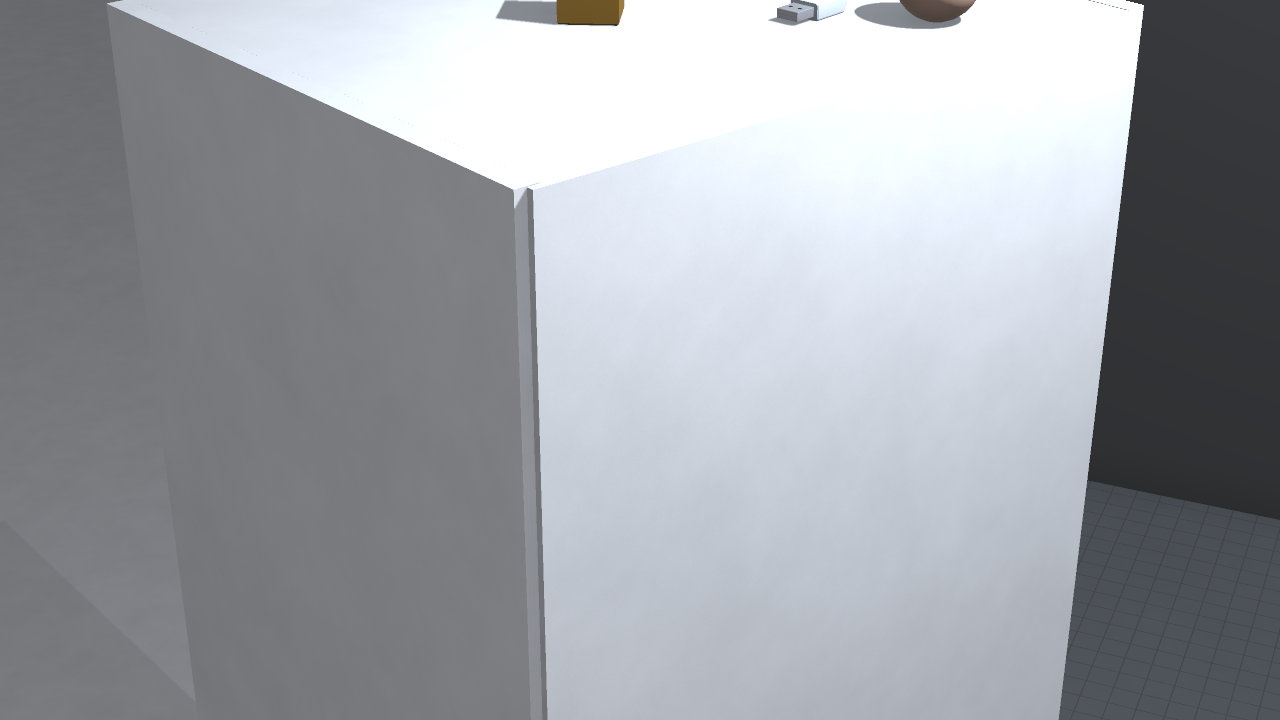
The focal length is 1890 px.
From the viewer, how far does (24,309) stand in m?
3.631

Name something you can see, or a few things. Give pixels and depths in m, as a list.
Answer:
- plug (811, 9): 0.852 m

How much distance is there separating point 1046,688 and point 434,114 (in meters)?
0.501

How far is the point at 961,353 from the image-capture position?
0.871 m

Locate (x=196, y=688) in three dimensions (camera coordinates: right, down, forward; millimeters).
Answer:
(-247, 183, 1051)

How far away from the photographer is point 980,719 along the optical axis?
39.17 inches

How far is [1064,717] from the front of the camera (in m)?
1.225

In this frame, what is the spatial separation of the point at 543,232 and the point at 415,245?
2.89 inches

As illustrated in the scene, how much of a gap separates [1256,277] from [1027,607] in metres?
0.498

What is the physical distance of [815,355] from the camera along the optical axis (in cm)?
80.2

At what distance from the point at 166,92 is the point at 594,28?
0.197m

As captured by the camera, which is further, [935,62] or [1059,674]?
[1059,674]

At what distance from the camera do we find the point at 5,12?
5478mm

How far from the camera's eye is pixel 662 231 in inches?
28.20

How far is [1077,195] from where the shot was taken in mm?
889

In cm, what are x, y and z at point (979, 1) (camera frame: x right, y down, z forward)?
(15.9, -16.8, 88.5)

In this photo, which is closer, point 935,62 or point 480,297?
point 480,297

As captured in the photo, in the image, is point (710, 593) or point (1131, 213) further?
point (1131, 213)
